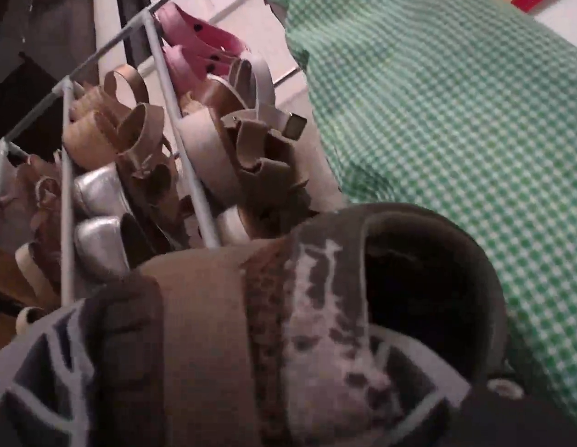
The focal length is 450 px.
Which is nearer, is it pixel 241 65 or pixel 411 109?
pixel 411 109

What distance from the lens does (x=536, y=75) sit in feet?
0.792

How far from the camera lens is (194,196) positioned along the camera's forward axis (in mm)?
393

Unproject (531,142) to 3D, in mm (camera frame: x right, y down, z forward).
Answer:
(123, -39, 225)

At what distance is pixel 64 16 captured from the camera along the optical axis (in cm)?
130.2

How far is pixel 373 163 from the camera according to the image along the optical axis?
0.264 metres

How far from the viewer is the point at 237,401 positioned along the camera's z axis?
8.0cm

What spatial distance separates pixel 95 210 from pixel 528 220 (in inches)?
17.73

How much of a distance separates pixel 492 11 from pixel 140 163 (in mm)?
450

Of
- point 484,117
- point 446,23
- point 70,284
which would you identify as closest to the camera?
point 484,117

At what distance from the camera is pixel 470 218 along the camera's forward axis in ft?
0.711

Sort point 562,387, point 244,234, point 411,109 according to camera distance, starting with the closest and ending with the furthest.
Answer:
point 562,387
point 411,109
point 244,234

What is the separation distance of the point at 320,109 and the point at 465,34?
104mm

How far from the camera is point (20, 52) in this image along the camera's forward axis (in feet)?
3.152

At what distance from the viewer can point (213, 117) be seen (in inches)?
15.46

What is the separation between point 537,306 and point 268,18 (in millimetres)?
1001

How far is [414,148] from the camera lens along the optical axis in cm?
24.7

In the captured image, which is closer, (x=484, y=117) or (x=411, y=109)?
(x=484, y=117)

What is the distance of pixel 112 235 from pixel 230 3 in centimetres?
89.5

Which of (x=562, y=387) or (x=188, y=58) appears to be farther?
(x=188, y=58)

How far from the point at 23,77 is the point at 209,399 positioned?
118.9cm

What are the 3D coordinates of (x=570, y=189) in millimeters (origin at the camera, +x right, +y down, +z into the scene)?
(132, -14, 208)

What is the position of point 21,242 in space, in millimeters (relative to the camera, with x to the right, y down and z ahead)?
(-380, 32, 592)
